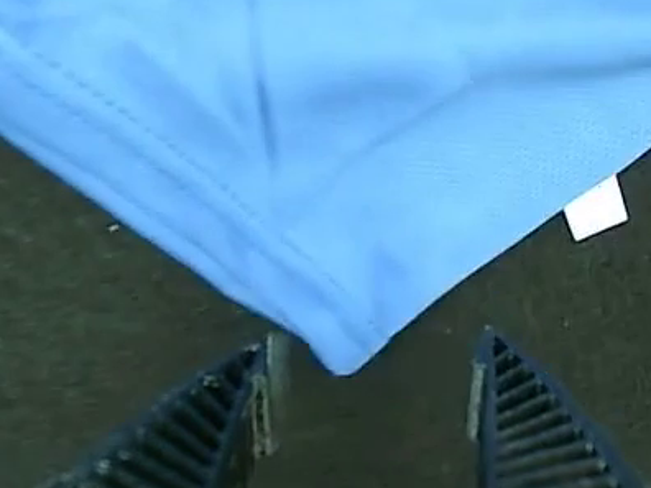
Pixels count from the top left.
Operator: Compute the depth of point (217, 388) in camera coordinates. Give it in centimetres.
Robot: 11.7
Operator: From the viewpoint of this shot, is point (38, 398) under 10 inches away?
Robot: yes
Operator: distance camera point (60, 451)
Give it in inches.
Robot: 8.3
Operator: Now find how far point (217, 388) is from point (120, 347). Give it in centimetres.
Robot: 8.8
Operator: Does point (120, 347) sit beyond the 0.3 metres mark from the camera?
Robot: no
